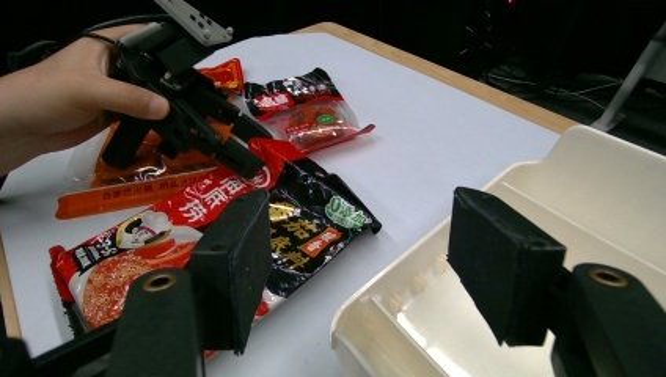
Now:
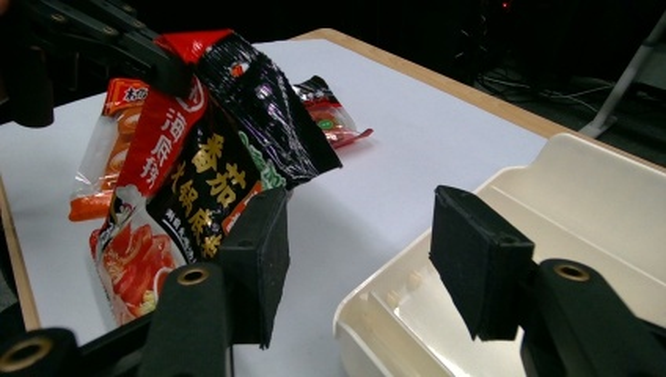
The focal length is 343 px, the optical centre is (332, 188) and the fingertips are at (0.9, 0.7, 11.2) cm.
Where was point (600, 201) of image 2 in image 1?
[620, 199]
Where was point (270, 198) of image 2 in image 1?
[250, 200]
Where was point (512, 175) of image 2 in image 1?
[524, 170]
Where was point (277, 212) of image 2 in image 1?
[255, 214]
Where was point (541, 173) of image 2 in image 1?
[555, 168]
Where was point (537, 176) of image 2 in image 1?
[551, 172]
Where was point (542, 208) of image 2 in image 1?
[556, 205]
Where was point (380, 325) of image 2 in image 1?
[382, 333]
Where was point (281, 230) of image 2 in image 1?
[261, 232]
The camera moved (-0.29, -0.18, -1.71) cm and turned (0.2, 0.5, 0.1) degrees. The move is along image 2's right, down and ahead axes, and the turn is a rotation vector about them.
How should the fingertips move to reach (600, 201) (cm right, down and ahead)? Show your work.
In image 1: (620, 199)
Lens distortion: small
Corrected for the turn = (620, 199) rotated by (-0.2, -0.5, -0.1) degrees = (615, 200)
Parallax in x = 615 - 600 = 15 px
Pixels from centre = 615 - 332 = 283 px
Depth = (focal length · move right - pixels from centre · move ahead) / parallax = (343 · (-0.29) - 283 · (-1.71)) / 15 = (-99.47 - (-483.93)) / 15 = 384.46 / 15 = 25.6 cm
Right of the camera ≈ 20.3 cm
Down from the camera ≈ 1.0 cm
From the fingertips = (right, down, depth) - fingertips = (20.3, 1.0, 25.6) - (0.9, 0.7, 11.2) = (19.4, 0.3, 14.4) cm
Between the fingers? no
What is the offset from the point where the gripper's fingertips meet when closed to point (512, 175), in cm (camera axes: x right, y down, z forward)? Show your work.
In image 1: (524, 170)
Lens distortion: small
Corrected for the turn = (524, 170) rotated by (-0.2, -0.5, -0.1) degrees = (520, 171)
Parallax in x = 520 - 512 = 8 px, too small to triangulate
Estimated depth ≈ 29.1 cm
Right of the camera = (x - centre x) · depth / focal length = (512 - 332) · 29.1 / 343 = 15.3 cm
Down from the camera = (y - centre y) · depth / focal length = (175 - 188) · 29.1 / 343 = -1.1 cm
From the fingertips = (right, down, depth) - fingertips = (15.3, -1.1, 29.1) - (0.9, 0.7, 11.2) = (14.4, -1.8, 17.9) cm
Between the fingers? no
